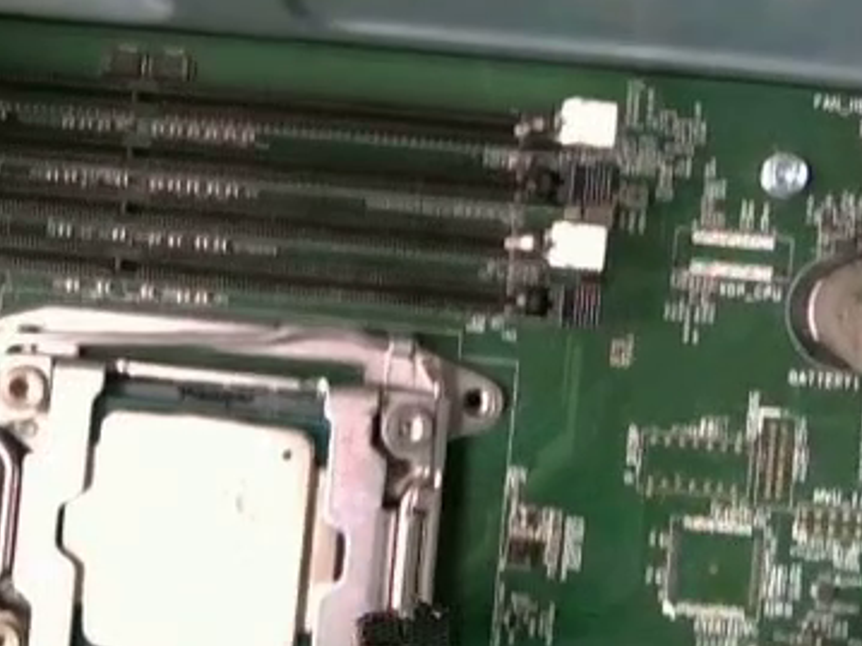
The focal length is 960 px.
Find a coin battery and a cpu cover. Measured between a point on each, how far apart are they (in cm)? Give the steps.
Coin battery: pixel (853, 310), depth ≈ 16.6 cm
Cpu cover: pixel (46, 493), depth ≈ 17.0 cm
Difference in the image plane ≈ 14.6 cm
Depth difference = 17.0 − 16.6 = 0.4 cm
Distance = √(difference in the image plane² + depth difference²) = √(14.6² + 0.4²) = 14.6 cm
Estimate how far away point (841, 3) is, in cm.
13.7
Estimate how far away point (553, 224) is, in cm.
16.1
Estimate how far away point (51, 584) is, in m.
0.169
